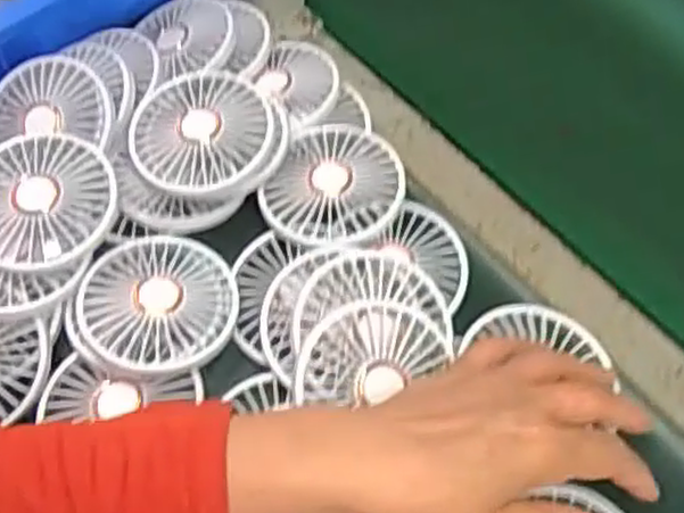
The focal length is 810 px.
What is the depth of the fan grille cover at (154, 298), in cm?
45.5
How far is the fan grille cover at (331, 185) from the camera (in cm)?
49.9
